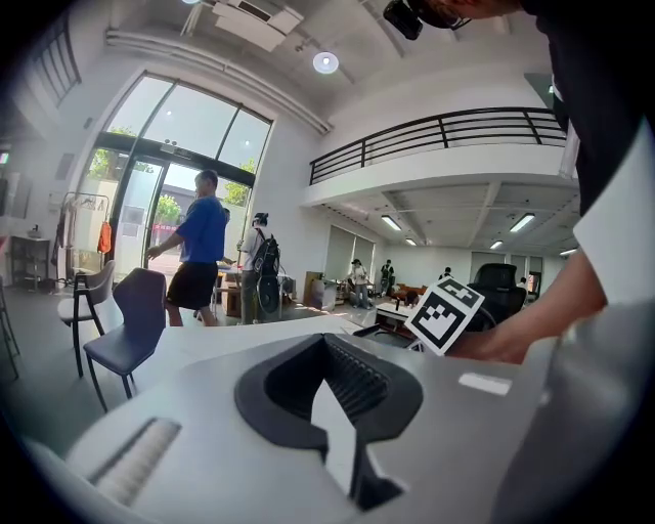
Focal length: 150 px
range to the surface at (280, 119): 3.09 m
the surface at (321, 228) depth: 4.51 m
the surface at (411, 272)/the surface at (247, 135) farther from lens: the surface at (411, 272)
